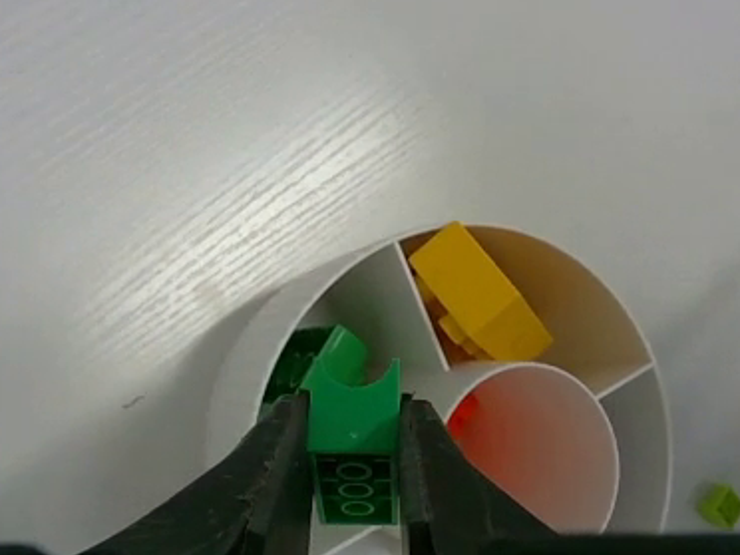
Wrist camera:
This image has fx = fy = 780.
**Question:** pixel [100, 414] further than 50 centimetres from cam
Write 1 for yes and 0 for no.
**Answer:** 0

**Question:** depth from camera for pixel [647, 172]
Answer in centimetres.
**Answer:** About 39.1 centimetres from the camera.

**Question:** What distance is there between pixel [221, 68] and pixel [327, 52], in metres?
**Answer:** approx 0.046 metres

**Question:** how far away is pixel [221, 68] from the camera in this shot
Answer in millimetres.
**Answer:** 314 millimetres from the camera.

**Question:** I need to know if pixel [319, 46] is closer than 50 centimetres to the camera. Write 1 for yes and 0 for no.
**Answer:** 1

